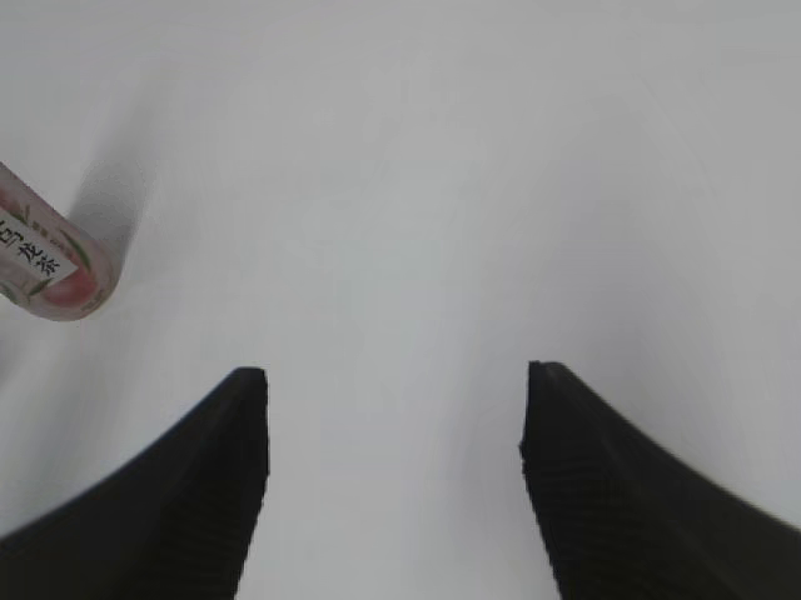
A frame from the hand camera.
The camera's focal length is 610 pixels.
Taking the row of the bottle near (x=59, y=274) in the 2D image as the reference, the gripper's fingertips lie below it.
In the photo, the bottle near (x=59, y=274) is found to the left of the gripper.
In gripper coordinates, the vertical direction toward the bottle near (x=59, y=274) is down.
